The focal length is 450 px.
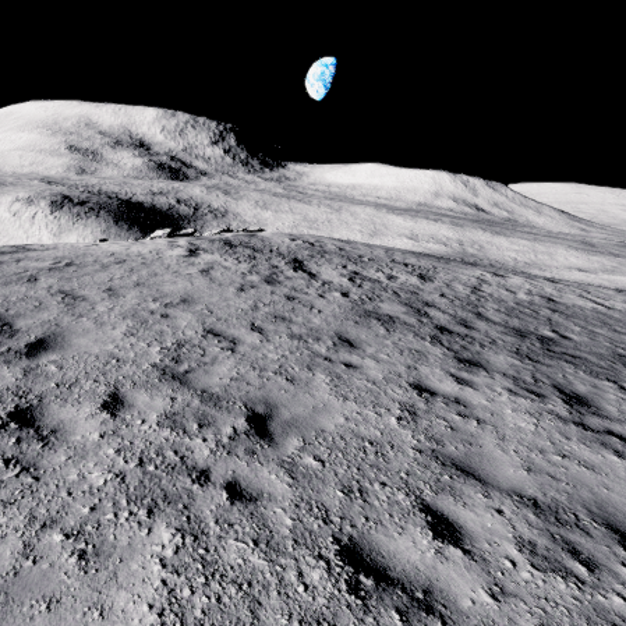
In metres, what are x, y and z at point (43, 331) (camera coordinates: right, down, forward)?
(-4.85, 0.33, 7.62)

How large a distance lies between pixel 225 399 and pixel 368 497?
8.11ft

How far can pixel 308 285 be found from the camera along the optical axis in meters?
14.5

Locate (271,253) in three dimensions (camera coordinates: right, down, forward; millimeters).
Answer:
(-2009, -2751, 20319)

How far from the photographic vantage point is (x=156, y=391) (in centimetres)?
615

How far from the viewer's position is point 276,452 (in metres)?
5.18

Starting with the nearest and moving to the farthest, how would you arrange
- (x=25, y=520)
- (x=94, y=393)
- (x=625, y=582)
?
1. (x=25, y=520)
2. (x=625, y=582)
3. (x=94, y=393)

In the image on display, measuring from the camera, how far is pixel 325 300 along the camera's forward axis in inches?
502

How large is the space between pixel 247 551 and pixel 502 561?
2.27 meters

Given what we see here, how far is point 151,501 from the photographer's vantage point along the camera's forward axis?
13.4 feet

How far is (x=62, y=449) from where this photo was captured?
15.0 feet

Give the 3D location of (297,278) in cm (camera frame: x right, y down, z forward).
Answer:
(-60, -120, 1535)

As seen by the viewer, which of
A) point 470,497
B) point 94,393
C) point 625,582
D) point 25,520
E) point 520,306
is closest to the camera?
point 25,520

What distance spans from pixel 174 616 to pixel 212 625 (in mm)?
269

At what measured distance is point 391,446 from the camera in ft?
18.7

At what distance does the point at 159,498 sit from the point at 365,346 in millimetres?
5869

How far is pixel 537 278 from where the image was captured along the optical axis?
79.7 feet

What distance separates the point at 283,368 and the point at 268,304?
4.11 metres

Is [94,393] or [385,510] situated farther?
[94,393]

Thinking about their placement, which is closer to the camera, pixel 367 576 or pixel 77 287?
pixel 367 576

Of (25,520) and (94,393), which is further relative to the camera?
(94,393)

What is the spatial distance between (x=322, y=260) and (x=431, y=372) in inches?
488

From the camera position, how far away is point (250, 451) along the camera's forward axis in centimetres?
513
